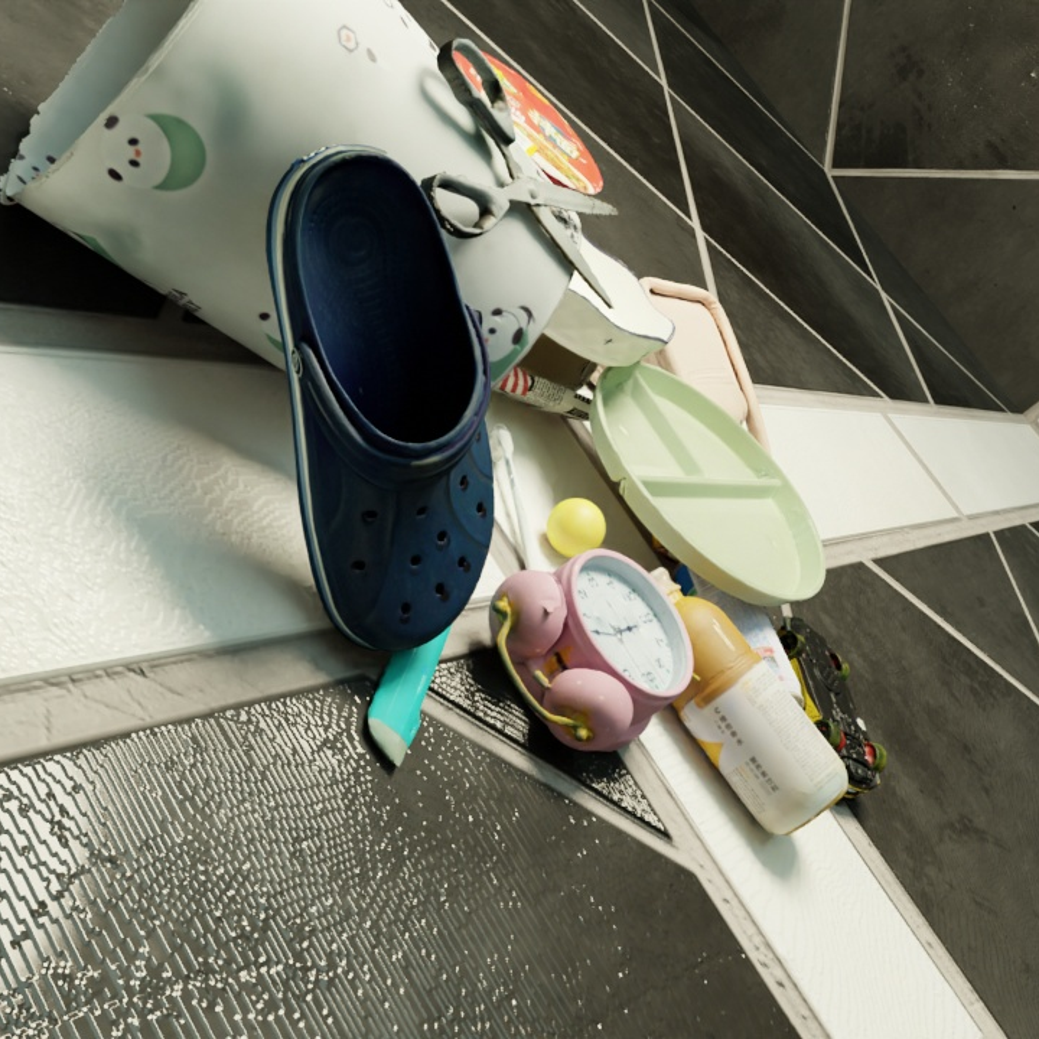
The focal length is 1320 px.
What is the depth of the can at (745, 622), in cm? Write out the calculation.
Opposite edges: (674, 573), (804, 699)
True size: about 13.1 cm
Size in pixels = sqrt((804 - 674)^2 + (699 - 573)^2) = 181 px
Distance from the camera = focal length * true size / size in pixels = 1320 * 13.1 / 181 = 95.5 cm
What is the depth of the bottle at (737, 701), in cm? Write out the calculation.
Opposite edges: (652, 572), (831, 808)
True size: about 19.5 cm
Size in pixels = sqrt((831 - 652)^2 + (808 - 572)^2) = 296 px
Distance from the camera = focal length * true size / size in pixels = 1320 * 19.5 / 296 = 87.0 cm
